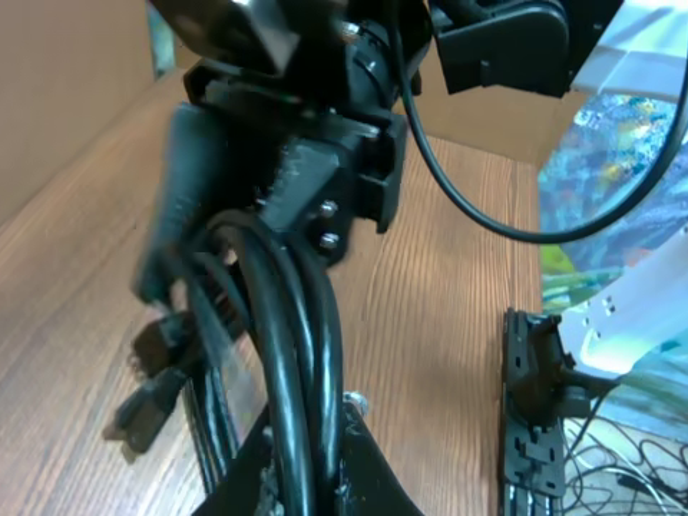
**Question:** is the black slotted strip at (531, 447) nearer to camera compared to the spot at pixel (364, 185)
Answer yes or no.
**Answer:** no

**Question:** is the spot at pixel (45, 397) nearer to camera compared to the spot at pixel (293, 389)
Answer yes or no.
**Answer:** no

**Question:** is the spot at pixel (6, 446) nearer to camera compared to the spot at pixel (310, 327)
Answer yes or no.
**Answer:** no

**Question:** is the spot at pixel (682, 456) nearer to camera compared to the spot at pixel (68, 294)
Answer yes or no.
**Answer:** no

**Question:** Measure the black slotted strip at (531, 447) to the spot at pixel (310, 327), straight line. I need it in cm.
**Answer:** In the real scene, the black slotted strip at (531, 447) and the spot at pixel (310, 327) are separated by 54.5 centimetres, point to point.

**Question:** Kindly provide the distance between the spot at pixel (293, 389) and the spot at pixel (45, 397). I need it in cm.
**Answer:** Taking depth into account, the spot at pixel (293, 389) and the spot at pixel (45, 397) are 56.7 centimetres apart.

